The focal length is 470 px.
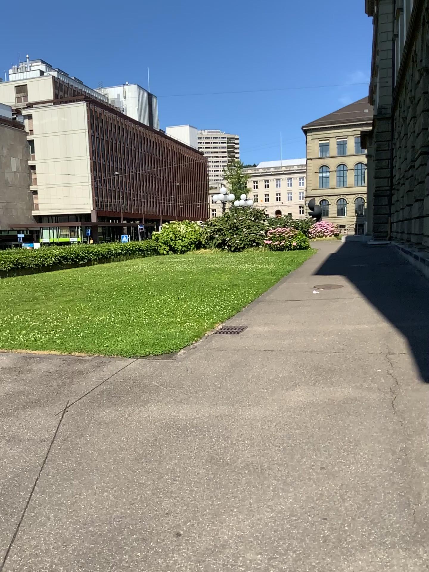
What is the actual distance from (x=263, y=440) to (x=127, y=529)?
1.21 metres

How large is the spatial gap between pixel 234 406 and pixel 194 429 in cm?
55

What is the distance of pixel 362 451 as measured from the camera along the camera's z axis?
3016 mm

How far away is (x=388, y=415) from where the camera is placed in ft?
11.6

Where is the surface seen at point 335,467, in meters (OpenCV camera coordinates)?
(0.73, 1.12, 2.85)

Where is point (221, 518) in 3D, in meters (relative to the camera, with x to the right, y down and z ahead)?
(0.04, 1.19, 2.37)

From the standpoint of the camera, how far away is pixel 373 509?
94.3 inches

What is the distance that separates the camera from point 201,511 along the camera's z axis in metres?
2.44

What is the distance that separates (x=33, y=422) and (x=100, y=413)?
1.69 feet

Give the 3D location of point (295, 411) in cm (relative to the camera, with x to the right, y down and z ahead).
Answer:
(65, 104, 377)

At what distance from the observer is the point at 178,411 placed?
3.88 m

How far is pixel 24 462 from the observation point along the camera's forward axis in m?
3.10

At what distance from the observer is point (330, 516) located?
2361mm

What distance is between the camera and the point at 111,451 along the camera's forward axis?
319cm

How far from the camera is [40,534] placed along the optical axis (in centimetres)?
233
